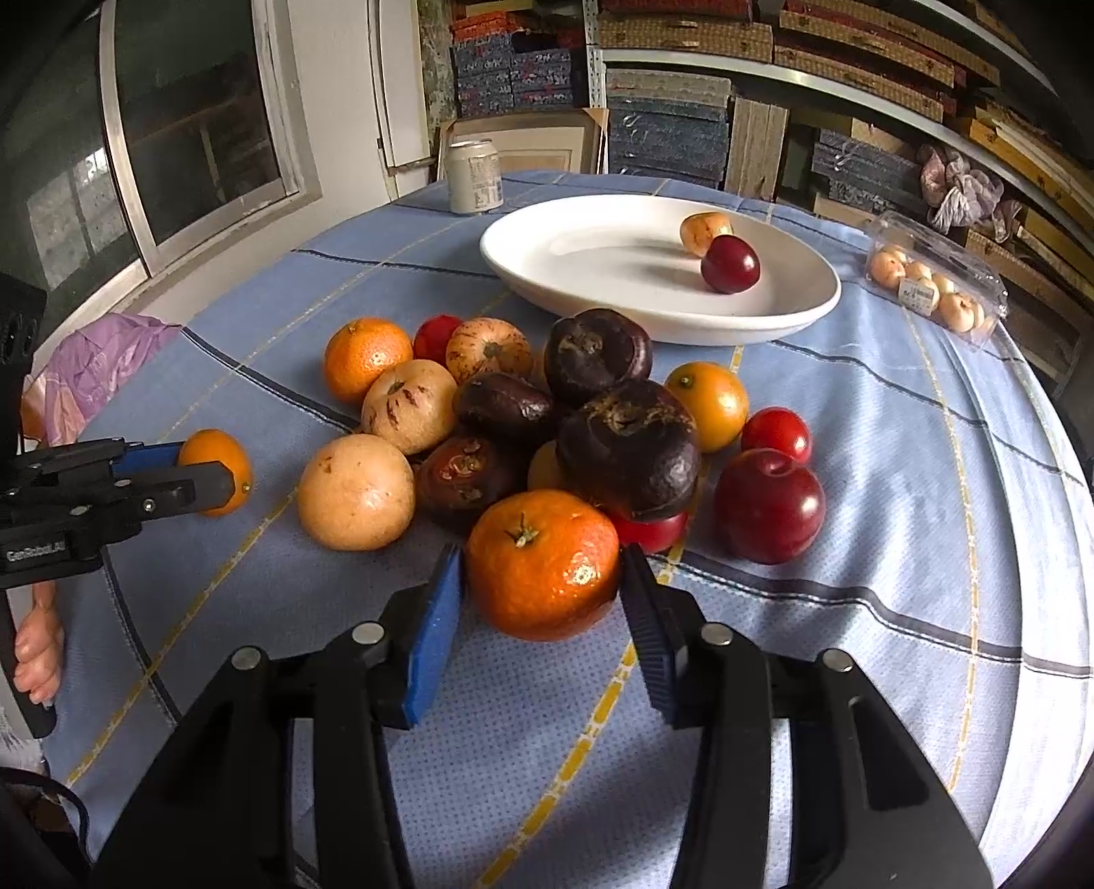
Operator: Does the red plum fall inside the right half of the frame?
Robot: yes
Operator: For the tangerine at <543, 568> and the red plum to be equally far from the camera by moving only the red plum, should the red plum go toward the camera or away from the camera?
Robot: toward the camera
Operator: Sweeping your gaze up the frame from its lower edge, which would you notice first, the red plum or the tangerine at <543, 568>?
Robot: the tangerine
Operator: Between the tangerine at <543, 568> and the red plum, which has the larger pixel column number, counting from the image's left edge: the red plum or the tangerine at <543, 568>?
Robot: the red plum
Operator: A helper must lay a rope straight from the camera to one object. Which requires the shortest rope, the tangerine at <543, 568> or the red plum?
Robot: the tangerine
